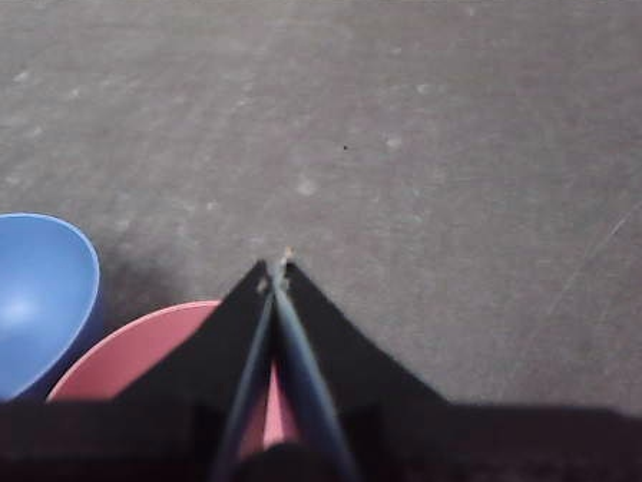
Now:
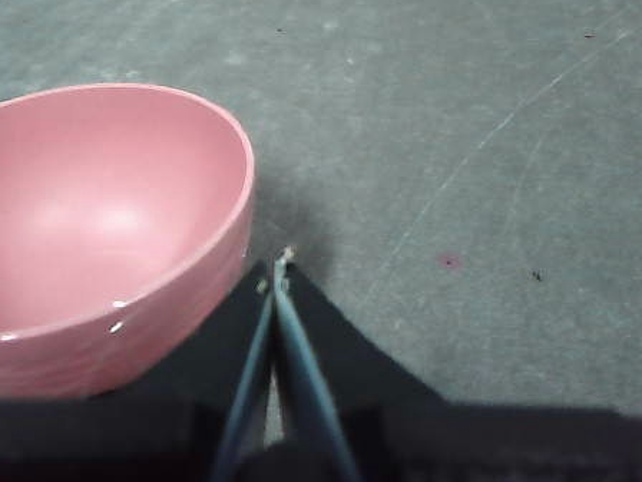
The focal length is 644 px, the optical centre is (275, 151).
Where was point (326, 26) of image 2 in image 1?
[389, 143]
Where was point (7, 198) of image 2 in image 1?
hidden
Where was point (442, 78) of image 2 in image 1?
[506, 219]
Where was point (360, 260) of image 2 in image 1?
hidden
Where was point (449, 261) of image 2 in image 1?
hidden
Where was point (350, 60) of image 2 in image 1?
[416, 192]
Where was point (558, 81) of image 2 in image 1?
[619, 227]
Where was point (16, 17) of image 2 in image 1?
[96, 127]
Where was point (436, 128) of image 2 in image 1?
[504, 288]
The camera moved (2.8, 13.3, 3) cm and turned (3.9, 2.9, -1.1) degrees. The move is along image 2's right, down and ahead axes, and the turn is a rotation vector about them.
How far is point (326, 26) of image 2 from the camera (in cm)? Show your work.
Same point in image 1: (389, 143)
Lens distortion: small
Corrected for the turn = (389, 143) rotated by (-3.9, -2.9, 1.1) degrees = (356, 189)
Disparity in y = 189 - 26 = 163 px
Pixels from centre = 189 - 151 = 38 px
Depth = (focal length * move down - pixels from centre * move ahead) / disparity = (644 * 13.3 - 38 * 3) / 163 = (8565.2 - 114) / 163 = 8451.2 / 163 = 51.8 cm
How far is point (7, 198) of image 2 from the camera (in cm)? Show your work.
Same point in image 1: hidden, so can't triangulate
Depth by eye ≈ 29.2 cm
